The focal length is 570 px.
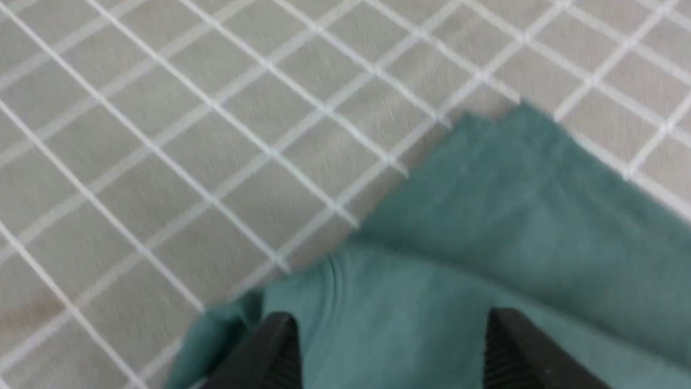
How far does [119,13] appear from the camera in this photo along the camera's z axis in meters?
0.39

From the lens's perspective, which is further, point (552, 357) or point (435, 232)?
point (435, 232)

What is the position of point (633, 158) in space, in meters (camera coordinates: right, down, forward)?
(0.157, -0.020, 0.309)

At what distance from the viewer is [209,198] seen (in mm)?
311

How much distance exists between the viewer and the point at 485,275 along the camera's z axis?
0.876 feet

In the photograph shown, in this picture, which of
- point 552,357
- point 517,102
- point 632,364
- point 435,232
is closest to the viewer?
point 552,357

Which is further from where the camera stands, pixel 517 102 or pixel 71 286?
pixel 517 102

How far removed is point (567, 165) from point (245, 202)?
17.0cm

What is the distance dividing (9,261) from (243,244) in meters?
0.12

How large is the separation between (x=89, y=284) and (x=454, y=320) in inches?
6.96

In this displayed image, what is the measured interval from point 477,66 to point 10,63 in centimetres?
28.9

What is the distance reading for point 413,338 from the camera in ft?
0.82

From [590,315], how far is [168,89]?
0.875 feet

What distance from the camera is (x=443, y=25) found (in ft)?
1.22

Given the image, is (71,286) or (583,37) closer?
(71,286)

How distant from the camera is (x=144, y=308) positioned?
27.9 cm

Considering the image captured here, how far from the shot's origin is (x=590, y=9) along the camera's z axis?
1.210ft

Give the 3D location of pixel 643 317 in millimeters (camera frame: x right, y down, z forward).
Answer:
(132, 54, 249)

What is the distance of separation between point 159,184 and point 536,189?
20.0 cm

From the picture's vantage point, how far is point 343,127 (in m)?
0.33

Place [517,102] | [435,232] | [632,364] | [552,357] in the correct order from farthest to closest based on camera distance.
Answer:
1. [517,102]
2. [435,232]
3. [632,364]
4. [552,357]

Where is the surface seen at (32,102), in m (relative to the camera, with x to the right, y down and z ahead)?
(-0.185, -0.054, 0.352)

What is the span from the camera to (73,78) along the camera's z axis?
361 millimetres
